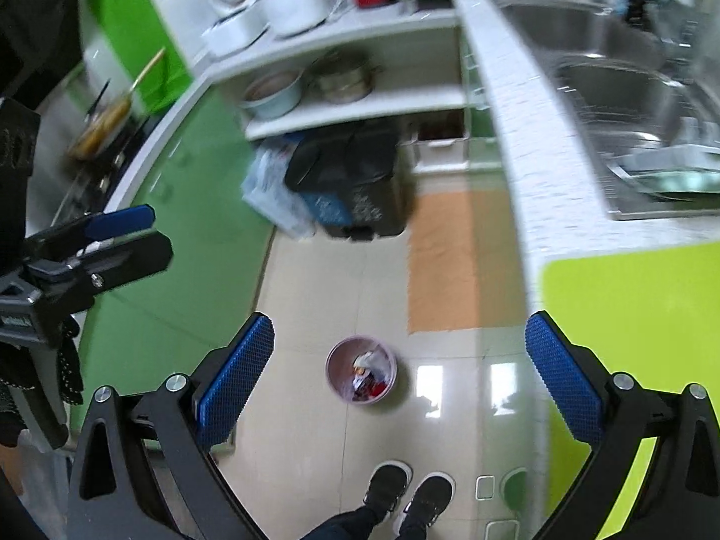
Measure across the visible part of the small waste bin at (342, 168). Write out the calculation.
True span: about 46.2 cm
Edges: (338, 126), (349, 238)
Span in the image = sqrt((349 - 338)^2 + (238 - 126)^2) = 113 px
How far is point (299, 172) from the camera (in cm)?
104.8
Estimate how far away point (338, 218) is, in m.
1.17
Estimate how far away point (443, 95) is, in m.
1.06
